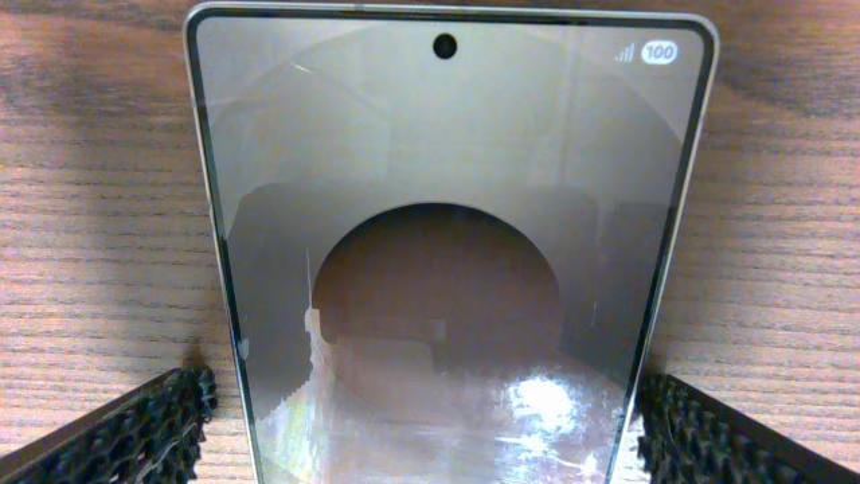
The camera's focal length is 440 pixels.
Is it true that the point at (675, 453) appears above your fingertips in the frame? No
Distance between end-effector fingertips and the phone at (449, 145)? Roughly 54 millimetres
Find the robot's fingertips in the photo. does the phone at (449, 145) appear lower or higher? Higher
